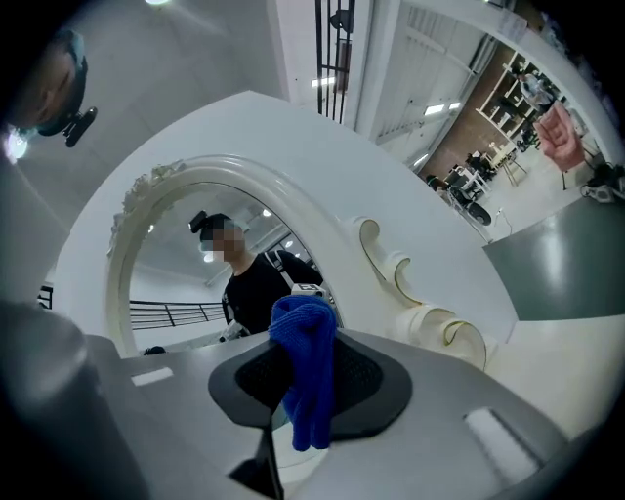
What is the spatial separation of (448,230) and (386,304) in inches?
7.35

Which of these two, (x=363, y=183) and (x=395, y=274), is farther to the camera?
(x=363, y=183)

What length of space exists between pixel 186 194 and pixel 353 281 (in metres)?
0.387

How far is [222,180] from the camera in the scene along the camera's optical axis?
22.4 centimetres

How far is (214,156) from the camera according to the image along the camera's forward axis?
21.4 centimetres

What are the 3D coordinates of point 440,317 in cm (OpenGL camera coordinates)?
(15.4, -7.8, -13.5)

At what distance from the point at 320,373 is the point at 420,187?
1.059 ft

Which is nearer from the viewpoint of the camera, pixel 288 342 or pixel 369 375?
pixel 369 375

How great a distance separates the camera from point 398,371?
0.149ft

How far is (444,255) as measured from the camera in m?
0.179

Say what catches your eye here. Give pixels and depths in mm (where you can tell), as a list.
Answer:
- mirror (185,272)
- cloth (306,375): 76 mm

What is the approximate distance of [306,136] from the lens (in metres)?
0.275

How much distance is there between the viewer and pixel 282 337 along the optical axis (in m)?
0.080

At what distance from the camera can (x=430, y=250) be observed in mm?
179

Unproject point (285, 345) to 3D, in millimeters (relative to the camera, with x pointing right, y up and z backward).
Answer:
(-16, -55, -78)

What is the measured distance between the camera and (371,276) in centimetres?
15.3

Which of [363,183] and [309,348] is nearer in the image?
[309,348]

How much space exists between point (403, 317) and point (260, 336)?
0.146 meters
